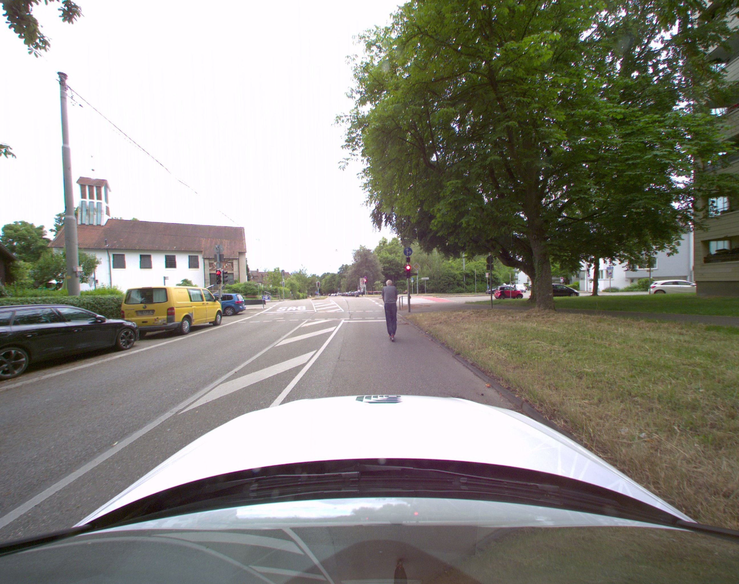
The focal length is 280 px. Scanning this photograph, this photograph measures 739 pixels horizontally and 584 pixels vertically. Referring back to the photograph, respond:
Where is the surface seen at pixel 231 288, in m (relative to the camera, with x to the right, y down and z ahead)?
(-22.05, -0.25, 42.71)

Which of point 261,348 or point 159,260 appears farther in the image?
point 159,260

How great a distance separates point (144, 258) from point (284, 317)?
54295 mm

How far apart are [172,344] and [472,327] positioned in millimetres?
9598

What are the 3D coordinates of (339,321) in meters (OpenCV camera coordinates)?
(-1.80, 1.58, 14.24)

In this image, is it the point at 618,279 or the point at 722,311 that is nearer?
the point at 722,311

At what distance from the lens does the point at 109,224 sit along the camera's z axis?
4606 cm

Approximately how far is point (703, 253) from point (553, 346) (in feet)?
65.3

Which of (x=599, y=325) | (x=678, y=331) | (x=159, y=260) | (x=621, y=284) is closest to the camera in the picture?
(x=678, y=331)

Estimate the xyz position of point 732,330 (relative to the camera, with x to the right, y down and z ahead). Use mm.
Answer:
(7804, 865, 6031)

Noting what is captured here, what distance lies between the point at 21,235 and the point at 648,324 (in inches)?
3701

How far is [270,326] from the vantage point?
41.3 ft

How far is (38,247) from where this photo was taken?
188ft

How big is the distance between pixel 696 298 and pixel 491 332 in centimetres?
1532

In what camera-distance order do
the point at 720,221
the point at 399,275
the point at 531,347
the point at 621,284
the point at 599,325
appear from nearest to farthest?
the point at 531,347 < the point at 599,325 < the point at 720,221 < the point at 621,284 < the point at 399,275

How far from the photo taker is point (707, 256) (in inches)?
647

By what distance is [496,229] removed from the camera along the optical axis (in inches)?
440

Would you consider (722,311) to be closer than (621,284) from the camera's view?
Yes

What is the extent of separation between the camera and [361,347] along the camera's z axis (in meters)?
7.65

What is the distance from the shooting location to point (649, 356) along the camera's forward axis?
13.9ft

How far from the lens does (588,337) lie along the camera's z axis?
582 centimetres

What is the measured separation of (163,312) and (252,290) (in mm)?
32768

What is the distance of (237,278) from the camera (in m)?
48.4
